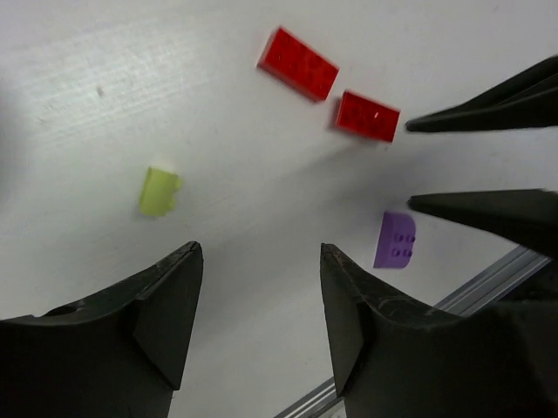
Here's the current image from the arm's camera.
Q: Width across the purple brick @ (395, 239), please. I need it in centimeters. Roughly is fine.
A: 4 centimeters.
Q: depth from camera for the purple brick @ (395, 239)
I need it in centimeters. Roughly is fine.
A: 36 centimeters.
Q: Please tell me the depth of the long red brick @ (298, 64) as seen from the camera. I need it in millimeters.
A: 280 millimeters.
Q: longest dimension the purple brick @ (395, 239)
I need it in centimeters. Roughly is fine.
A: 6 centimeters.
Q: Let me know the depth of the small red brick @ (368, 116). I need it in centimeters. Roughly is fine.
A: 31 centimeters.
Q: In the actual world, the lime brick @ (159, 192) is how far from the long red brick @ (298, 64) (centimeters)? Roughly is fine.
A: 15 centimeters.
